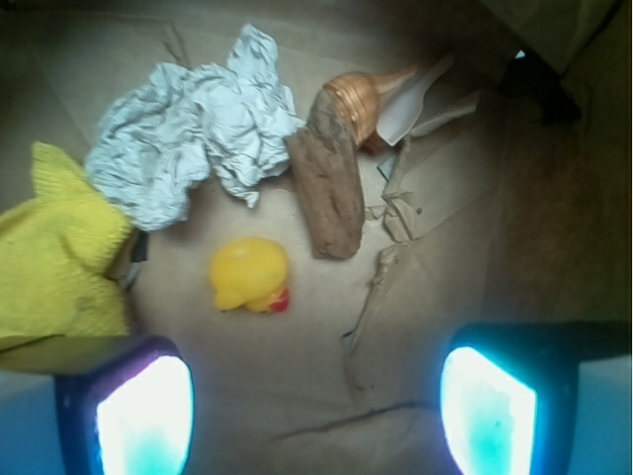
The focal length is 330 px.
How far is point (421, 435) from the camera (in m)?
0.148
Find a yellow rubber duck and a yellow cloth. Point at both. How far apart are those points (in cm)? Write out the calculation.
Yellow rubber duck: at (252, 274), depth ~ 12.2 cm
Yellow cloth: at (54, 248), depth ~ 10.0 cm
Offset across the image ~ 6.2 cm
Depth offset = 12.2 - 10.0 = 2.2 cm
Distance = sqrt(offset across the image**2 + depth offset**2) = sqrt(6.2**2 + 2.2**2) = 6.6 cm
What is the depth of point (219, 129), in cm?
11.1
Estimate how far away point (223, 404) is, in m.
0.140
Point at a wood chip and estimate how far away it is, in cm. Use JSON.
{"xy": [326, 188], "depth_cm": 11.2}
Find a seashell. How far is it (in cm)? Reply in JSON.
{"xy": [358, 96], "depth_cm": 11.4}
